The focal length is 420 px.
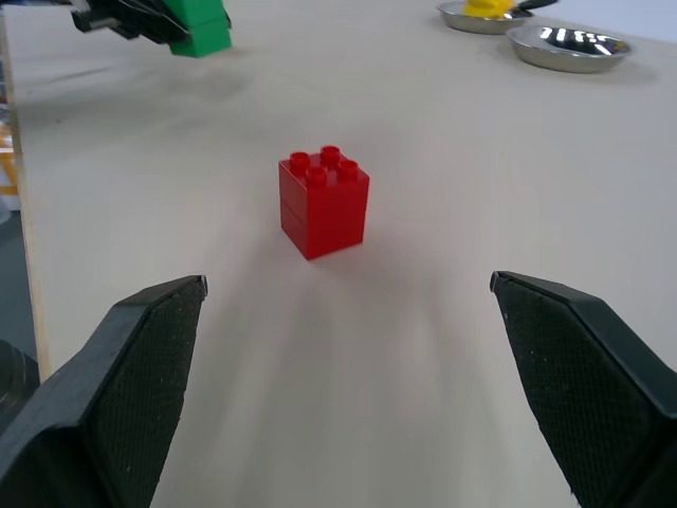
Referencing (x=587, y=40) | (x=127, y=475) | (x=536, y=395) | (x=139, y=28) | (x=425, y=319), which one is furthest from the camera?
(x=587, y=40)

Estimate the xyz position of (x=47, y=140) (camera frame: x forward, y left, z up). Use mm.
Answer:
(286, 197, 78)

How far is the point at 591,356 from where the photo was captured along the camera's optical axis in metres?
0.066

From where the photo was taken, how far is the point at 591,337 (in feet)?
0.220

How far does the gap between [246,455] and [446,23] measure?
0.679 m

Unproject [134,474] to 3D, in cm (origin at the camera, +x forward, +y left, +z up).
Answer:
(6.4, 3.0, -3.4)

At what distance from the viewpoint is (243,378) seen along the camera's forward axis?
5.73 inches

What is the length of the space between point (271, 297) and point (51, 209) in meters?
0.140

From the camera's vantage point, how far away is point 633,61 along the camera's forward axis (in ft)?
1.647

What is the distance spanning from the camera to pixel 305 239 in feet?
0.630

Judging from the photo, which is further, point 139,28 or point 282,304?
point 139,28

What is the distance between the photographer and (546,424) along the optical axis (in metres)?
0.079

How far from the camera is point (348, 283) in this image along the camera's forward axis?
0.611ft

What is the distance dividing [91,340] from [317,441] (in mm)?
84

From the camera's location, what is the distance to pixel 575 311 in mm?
72

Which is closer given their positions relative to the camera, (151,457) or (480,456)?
(151,457)

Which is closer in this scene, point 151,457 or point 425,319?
point 151,457

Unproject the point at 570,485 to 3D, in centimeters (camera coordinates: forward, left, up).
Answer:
(7.1, -4.1, -4.0)

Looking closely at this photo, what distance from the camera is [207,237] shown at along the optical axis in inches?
8.20

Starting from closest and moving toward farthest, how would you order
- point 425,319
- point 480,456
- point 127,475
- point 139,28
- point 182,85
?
point 127,475, point 480,456, point 425,319, point 139,28, point 182,85

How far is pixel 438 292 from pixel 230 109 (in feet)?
0.788

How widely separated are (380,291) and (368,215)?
0.193 ft

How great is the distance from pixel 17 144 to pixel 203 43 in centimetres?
14.4
